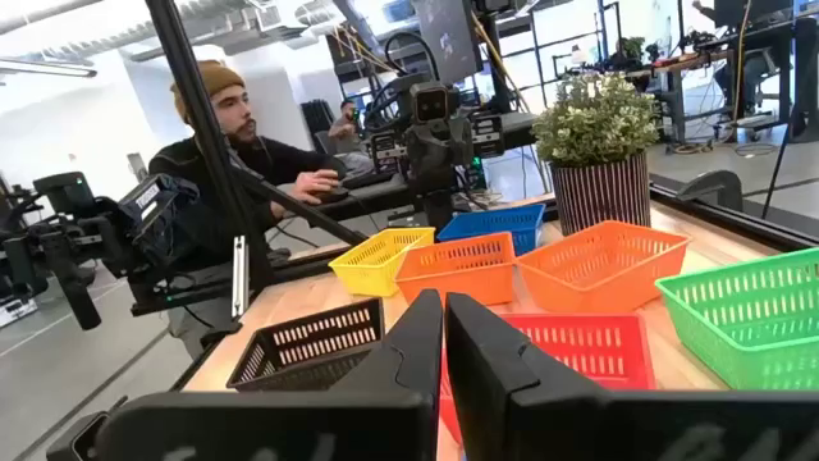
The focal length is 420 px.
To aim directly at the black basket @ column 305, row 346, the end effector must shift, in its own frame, down.
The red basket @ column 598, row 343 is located 27.3 centimeters from the end effector's fingertips.
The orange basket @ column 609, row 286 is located 35.0 centimeters from the end effector's fingertips.
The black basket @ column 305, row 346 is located 41.5 centimeters from the end effector's fingertips.
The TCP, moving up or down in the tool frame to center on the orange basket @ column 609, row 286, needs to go 13.5 centimeters down.
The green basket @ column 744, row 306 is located 38.4 centimeters from the end effector's fingertips.
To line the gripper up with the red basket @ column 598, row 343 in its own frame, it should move 14.0 centimeters right and 14.4 centimeters down.
